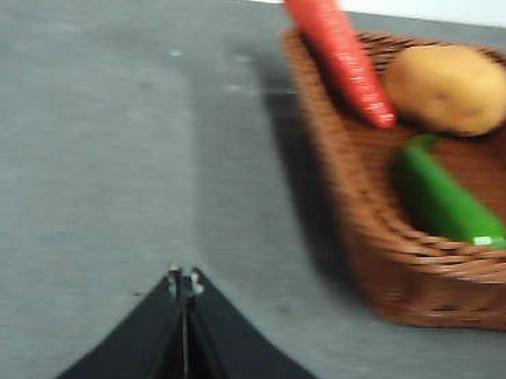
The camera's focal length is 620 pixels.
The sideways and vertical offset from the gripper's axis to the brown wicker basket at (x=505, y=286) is 13.2 centimeters to the right and 6.6 centimeters down.
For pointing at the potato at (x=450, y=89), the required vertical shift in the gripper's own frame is down.
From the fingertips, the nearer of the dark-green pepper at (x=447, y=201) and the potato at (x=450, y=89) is the dark-green pepper.
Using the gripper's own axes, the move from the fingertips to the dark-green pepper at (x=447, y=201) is 14.1 centimeters to the right, 6.5 centimeters down and 19.3 centimeters forward.
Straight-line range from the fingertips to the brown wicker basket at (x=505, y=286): 18.3 centimeters.
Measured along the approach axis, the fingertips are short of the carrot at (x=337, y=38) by 34.6 centimeters.
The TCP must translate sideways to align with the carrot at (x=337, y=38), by 11.2 centimeters to the right.
